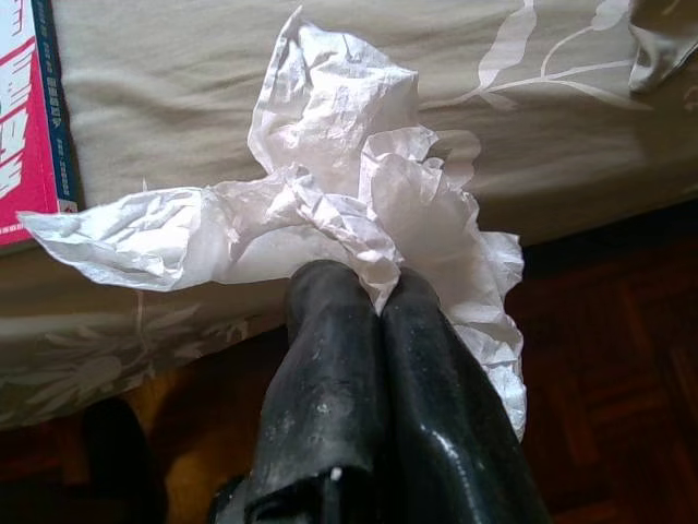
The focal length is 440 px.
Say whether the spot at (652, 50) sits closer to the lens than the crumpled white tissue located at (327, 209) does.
no
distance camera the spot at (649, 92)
roughly 25.8 cm
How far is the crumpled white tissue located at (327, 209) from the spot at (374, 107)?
roughly 3.9 cm
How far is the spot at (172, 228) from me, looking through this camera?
roughly 10.2 cm
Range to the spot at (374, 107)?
roughly 11.4 cm
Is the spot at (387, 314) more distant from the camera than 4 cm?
yes
